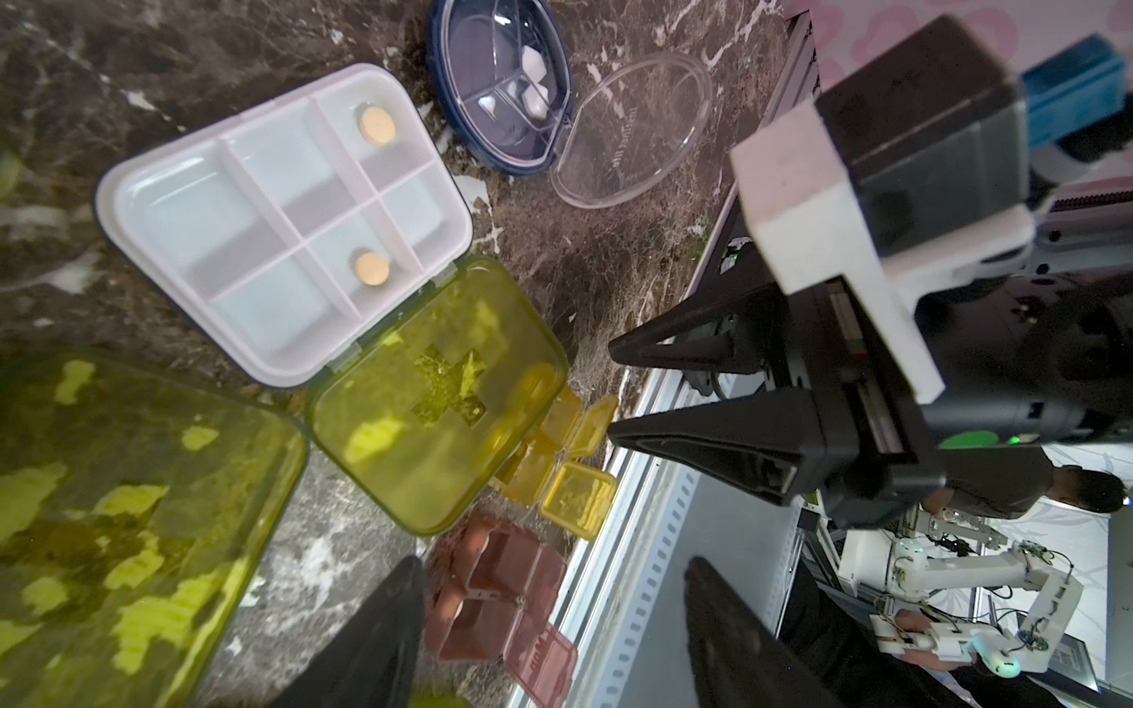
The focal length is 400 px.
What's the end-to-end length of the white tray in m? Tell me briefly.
About 0.094 m, I think.
